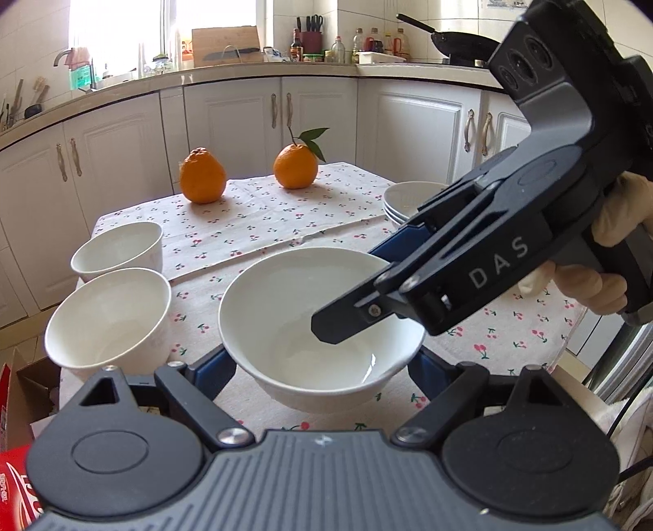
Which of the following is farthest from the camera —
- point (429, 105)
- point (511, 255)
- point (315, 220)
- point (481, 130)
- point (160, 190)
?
point (160, 190)

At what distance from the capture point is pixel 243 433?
0.198 ft

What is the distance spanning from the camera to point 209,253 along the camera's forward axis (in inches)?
13.63

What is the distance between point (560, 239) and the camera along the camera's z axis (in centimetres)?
6.8

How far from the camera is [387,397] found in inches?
7.57

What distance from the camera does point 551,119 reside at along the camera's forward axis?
102 mm

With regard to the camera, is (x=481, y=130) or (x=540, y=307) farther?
(x=481, y=130)

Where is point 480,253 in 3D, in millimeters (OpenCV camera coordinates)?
(43, -6, 77)

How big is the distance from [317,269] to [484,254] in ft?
0.439

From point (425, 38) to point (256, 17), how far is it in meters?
0.948

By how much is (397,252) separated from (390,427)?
11.4cm

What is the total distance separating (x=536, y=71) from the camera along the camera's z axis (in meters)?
0.088

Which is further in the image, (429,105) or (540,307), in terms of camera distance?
(429,105)

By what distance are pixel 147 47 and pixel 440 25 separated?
1.493m

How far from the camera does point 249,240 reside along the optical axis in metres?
0.371

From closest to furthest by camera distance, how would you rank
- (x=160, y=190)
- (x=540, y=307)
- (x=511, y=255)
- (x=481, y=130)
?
(x=511, y=255) < (x=540, y=307) < (x=481, y=130) < (x=160, y=190)

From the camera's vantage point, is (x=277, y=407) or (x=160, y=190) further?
(x=160, y=190)

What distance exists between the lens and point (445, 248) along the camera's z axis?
0.092 meters

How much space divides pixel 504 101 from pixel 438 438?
38.65 inches

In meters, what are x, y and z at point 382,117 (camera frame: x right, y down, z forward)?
(0.248, -0.660, 1.141)

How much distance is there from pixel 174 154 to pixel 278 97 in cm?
46.1

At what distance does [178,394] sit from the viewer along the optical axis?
3.02 inches

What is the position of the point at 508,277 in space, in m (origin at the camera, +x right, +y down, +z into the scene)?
(0.053, 0.001, 0.076)
